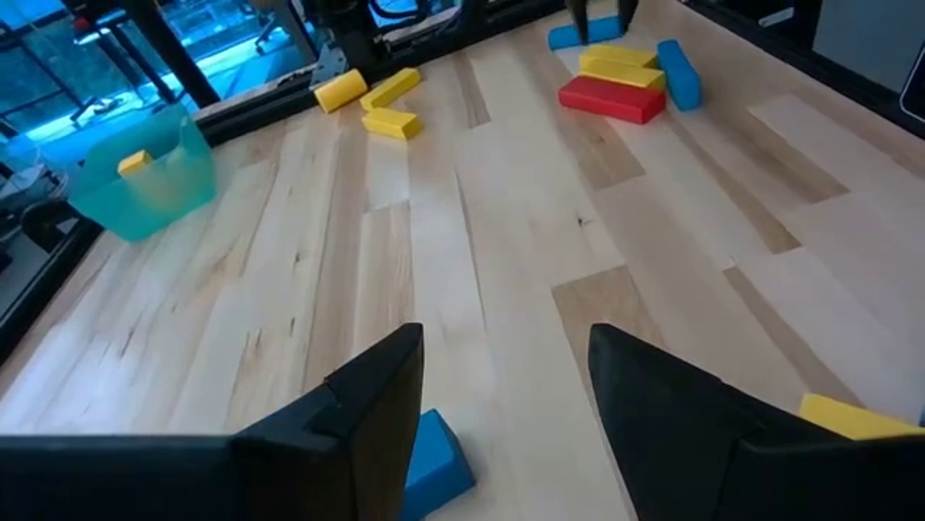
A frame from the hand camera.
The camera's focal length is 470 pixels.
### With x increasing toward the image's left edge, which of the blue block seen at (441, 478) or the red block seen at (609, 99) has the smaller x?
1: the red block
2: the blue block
1

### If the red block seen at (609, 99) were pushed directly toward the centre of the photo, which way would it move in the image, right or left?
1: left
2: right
1

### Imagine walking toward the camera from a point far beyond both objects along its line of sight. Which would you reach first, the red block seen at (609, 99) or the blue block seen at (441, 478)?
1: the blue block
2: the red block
2

